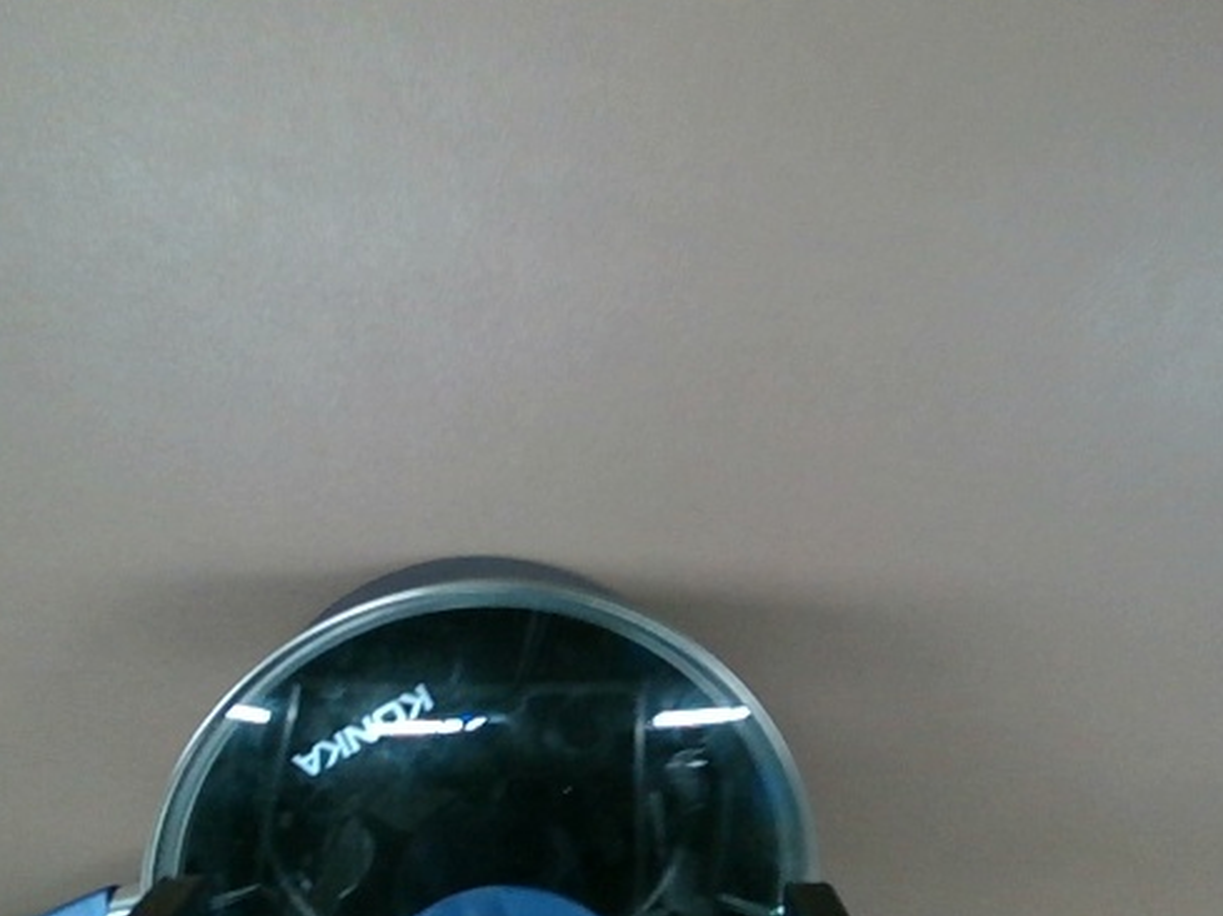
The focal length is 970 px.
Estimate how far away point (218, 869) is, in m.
0.245
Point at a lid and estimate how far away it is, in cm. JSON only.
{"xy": [483, 724], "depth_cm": 24.6}
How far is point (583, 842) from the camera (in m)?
0.251
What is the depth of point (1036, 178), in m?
0.329
